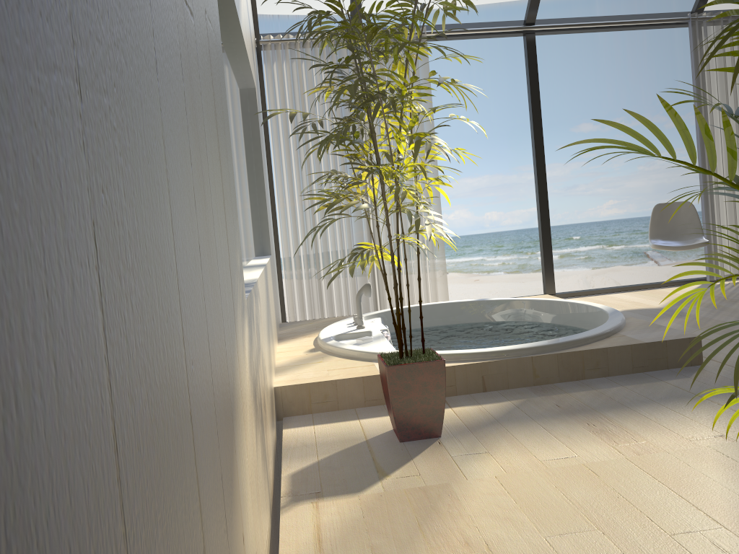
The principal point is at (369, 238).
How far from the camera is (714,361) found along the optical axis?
2.79 m

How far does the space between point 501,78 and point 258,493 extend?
14.8 m

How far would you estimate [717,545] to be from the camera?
1351 millimetres

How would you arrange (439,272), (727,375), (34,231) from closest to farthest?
(34,231), (727,375), (439,272)

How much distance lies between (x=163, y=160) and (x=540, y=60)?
15552 millimetres

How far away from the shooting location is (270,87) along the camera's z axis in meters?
4.54

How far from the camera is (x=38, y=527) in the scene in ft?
0.89

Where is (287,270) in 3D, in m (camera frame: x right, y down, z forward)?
(-0.59, 0.23, 4.58)

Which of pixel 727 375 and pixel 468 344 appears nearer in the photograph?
pixel 727 375

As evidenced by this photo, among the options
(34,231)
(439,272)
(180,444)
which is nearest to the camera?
(34,231)

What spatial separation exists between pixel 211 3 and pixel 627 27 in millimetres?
4455

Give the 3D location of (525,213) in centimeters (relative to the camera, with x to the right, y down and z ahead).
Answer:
(372, -59, 1520)

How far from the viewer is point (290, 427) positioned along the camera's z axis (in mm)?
2392

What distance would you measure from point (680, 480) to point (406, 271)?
99 cm

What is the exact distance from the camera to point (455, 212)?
15.3 m

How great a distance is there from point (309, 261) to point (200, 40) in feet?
11.7

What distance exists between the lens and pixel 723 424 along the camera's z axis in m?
2.03

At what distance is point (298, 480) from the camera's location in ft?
6.19

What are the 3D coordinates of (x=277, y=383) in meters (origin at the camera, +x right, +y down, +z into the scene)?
(-0.37, 0.58, 2.57)

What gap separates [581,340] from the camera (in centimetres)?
276

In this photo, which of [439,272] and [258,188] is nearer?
[258,188]

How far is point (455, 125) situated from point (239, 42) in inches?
506

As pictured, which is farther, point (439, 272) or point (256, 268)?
point (439, 272)
